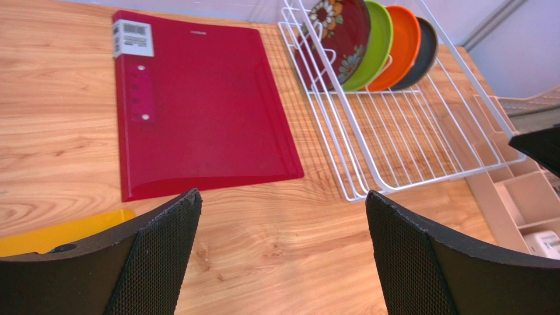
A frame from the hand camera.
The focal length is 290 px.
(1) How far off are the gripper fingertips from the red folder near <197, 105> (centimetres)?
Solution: 31.7
